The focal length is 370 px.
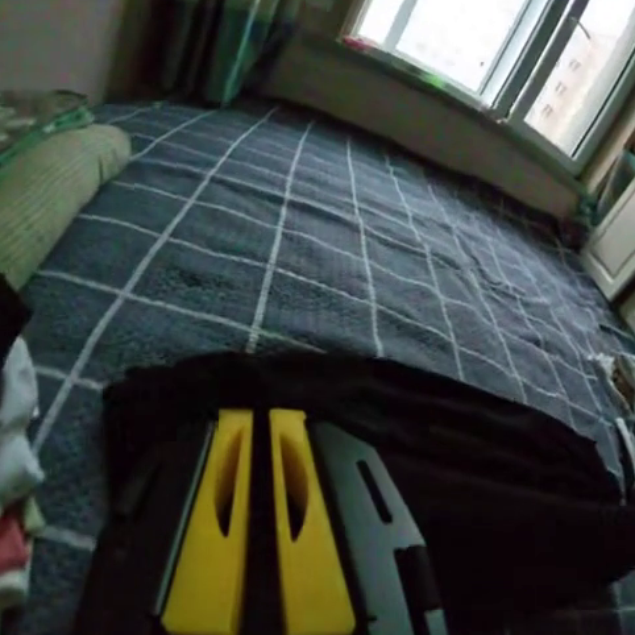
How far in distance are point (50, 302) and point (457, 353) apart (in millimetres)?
713

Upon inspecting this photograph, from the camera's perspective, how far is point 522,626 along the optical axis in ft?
1.063

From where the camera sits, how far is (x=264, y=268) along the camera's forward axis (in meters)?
0.654

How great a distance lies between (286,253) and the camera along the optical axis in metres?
0.722

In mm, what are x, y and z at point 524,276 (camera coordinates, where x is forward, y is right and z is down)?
(1382, 820, -197)

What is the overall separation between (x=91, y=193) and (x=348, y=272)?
50.8cm

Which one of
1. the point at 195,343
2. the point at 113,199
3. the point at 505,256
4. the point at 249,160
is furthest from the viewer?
the point at 505,256

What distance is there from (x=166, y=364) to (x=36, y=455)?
18.6 cm

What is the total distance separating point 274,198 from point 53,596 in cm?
89.5

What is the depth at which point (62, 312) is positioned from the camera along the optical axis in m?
0.415

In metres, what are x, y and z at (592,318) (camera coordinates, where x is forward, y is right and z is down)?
(1.478, 1.256, -0.068)

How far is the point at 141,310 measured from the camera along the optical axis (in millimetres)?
475

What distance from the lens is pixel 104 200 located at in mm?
646

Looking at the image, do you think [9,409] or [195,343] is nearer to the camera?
[9,409]

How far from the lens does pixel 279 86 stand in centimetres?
175.2

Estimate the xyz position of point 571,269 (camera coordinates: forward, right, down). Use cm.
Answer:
(189.1, 143.7, -34.3)

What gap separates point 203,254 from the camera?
2.041ft

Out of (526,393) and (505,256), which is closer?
(526,393)

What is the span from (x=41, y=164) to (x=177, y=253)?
0.876 feet

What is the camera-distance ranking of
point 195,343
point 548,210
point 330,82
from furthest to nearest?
point 548,210 → point 330,82 → point 195,343

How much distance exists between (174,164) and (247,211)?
0.275 meters

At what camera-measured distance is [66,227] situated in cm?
49.5

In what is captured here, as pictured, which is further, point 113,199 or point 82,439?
point 113,199
